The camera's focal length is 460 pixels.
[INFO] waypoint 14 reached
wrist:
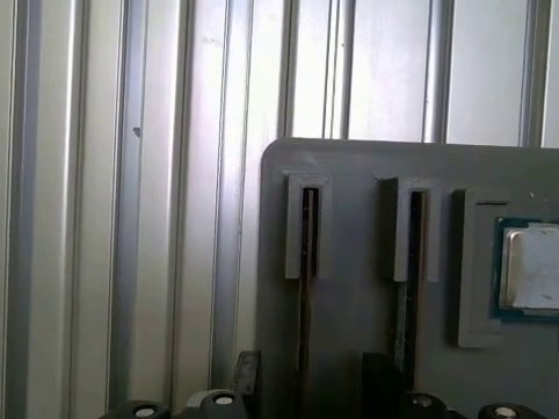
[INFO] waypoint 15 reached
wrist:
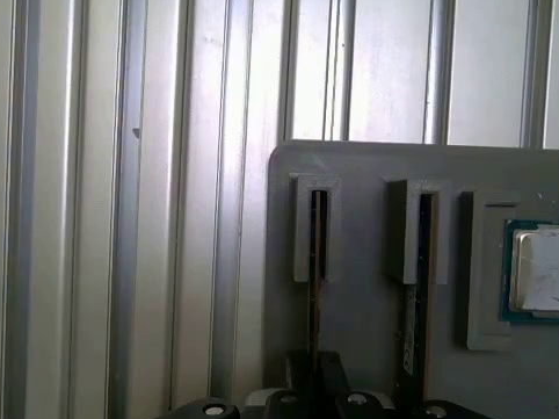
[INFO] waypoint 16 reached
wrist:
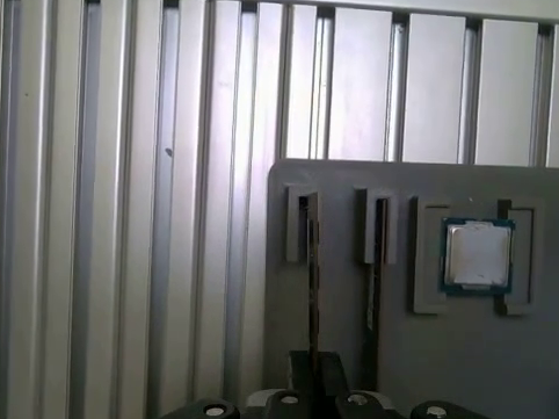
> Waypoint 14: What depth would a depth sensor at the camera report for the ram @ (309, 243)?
0.163 metres
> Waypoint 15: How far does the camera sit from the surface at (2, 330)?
0.173 metres
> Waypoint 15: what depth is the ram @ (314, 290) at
0.168 metres
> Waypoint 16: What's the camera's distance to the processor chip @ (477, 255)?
0.222 metres
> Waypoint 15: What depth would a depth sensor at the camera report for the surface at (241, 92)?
0.177 metres
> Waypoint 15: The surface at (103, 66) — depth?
0.175 metres
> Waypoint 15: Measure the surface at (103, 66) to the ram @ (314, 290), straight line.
0.116 metres
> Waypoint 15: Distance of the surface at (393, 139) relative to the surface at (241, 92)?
0.061 metres
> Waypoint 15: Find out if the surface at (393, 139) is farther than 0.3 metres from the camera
no
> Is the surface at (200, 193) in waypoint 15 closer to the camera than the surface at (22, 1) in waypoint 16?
yes
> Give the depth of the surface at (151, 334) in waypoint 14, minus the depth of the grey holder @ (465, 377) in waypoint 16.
-0.055 metres
